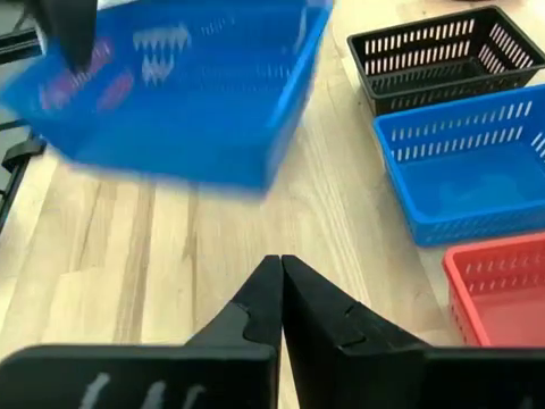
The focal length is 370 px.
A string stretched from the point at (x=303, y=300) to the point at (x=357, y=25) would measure 20.5 in.
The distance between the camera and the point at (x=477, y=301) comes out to 10.6 in.
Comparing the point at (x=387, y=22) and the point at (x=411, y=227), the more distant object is the point at (x=387, y=22).
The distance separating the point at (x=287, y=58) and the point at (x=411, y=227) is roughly 6.2 in.
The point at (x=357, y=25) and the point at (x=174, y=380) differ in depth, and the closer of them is the point at (x=174, y=380).
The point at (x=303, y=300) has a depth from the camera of 3.0 in.
